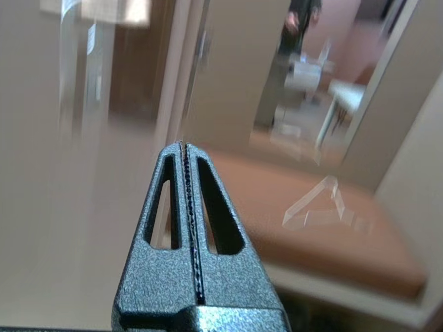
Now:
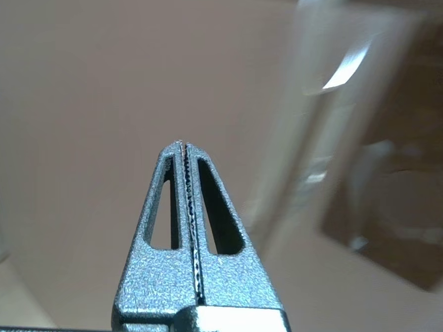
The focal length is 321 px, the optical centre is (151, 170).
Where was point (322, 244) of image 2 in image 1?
[108, 122]
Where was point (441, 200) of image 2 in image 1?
[133, 85]
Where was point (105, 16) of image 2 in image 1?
out of view
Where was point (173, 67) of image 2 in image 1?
[27, 47]
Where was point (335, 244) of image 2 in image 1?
[113, 120]
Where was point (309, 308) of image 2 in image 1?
[114, 163]
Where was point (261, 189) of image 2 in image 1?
[80, 104]
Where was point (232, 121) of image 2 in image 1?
[60, 71]
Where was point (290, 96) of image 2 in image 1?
[80, 54]
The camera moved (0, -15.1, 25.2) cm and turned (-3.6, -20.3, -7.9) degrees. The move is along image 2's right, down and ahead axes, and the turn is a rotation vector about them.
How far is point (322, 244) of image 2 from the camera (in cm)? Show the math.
Same point in image 1: (108, 122)
Lens distortion: small
Without the rotation = (108, 122) rotated by (3.6, 20.3, 7.9) degrees = (232, 102)
Parallax in y = 102 − 244 = -142 px
Pixels from centre = 102 − 170 = -68 px
Depth = (focal length × move down − pixels from centre × move ahead) ÷ parallax = (321 × (-15.1) − (-68) × 25.2) ÷ (-142) = (-4847.1 − (-1713.6)) ÷ (-142) = -3133.5 ÷ (-142) = 22.1 cm
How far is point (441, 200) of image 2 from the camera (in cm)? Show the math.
Same point in image 1: (133, 85)
Lens distortion: too large to triangulate
Estimated depth ≈ 15.8 cm
